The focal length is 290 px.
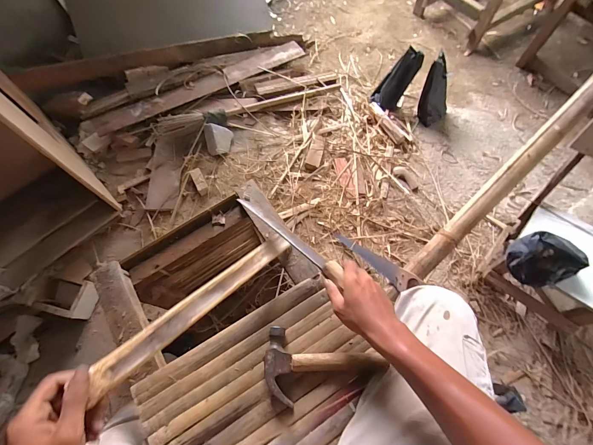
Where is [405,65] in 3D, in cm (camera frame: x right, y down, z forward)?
(47.1, -67.4, 127.0)

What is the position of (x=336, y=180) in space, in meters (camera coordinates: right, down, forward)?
(0.171, -0.176, 1.251)

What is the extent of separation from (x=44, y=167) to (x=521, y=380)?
2038 mm

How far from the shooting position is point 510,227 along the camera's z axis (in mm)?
1118

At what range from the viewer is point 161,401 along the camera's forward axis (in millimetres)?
527

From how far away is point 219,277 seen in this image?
0.49 metres

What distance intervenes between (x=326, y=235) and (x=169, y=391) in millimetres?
750

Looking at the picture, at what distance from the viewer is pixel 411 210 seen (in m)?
1.21

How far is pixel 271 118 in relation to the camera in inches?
54.75

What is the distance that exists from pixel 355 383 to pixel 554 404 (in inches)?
33.45

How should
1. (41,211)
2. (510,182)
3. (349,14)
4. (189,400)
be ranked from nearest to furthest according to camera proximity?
(189,400)
(510,182)
(41,211)
(349,14)

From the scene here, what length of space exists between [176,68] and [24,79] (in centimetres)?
62.3

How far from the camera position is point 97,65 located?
4.425 feet

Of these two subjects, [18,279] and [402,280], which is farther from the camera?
[18,279]

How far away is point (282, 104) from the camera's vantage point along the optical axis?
1403 millimetres

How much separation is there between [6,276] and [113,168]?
0.56 m

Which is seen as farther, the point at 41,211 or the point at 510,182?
the point at 41,211

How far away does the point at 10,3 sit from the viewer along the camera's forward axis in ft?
3.87

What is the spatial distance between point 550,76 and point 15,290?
8.272 feet

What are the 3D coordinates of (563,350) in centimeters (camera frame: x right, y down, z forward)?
(87.8, 41.9, 96.8)

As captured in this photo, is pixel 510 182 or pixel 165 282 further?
pixel 510 182

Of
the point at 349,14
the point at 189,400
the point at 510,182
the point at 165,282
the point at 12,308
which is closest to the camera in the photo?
the point at 189,400

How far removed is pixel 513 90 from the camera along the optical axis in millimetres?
1450
